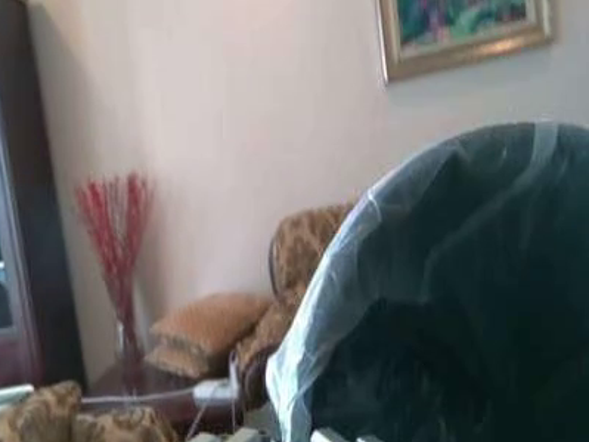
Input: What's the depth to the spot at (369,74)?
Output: approximately 2.42 metres
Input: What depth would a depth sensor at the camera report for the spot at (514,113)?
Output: approximately 2.37 metres
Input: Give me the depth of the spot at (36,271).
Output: approximately 2.18 metres
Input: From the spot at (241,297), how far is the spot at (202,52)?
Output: approximately 0.96 metres
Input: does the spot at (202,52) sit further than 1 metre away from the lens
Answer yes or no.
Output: yes
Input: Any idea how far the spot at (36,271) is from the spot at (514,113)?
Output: approximately 2.33 metres
